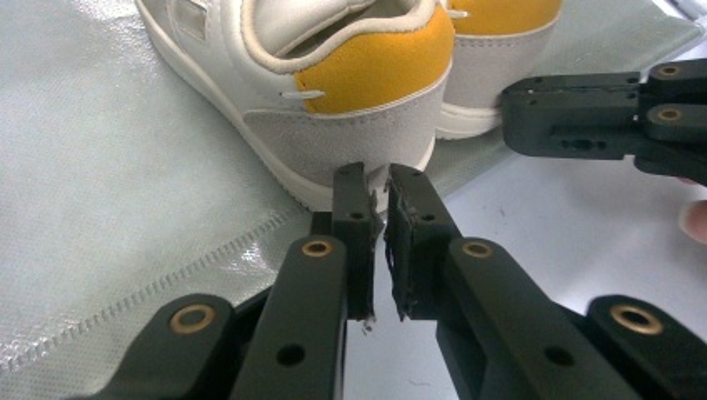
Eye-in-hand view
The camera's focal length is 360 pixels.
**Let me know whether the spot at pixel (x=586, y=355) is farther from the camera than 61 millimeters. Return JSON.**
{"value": false}

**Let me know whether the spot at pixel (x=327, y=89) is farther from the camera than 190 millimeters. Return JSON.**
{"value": false}

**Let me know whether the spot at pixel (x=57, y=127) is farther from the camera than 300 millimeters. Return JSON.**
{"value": false}

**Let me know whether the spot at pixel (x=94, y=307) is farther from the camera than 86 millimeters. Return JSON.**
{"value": true}

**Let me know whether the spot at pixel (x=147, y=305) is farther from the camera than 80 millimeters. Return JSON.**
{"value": true}

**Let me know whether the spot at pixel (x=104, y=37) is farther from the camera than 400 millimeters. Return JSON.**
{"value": false}

